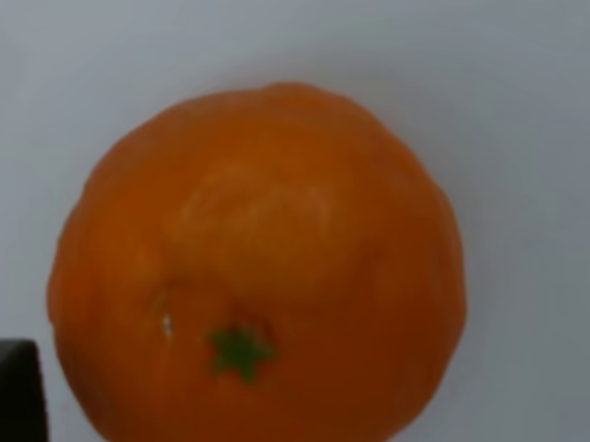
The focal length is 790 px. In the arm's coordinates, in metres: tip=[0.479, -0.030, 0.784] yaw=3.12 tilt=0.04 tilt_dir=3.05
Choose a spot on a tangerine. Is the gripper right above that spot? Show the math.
Tangerine: pixel (257, 290)
Going straight down, the gripper lands at: (332, 376)
Error right in the picture ≈ -0.010 m
Error up in the picture ≈ 0.018 m
Picture right, in the arm's axes = (cos(yaw), sin(yaw)) = (cos(3.12), sin(3.12)) = (-1.000, 0.022)
Picture up, in the arm's axes = (-sin(yaw), cos(yaw)) = (-0.022, -1.000)
Move = error right × picture right + error up × picture up = -0.010 × (-1.000, 0.022) + 0.018 × (-0.022, -1.000) = (0.010, -0.018) m
New position = tip + move = (0.479, -0.030) + (0.010, -0.018) = (0.489, -0.048) m
Distance to move = √(0.010² + (-0.018)²) = 0.021 m
Lined up (within 0.02 m)? 0.021 ≥ 0.02, so no
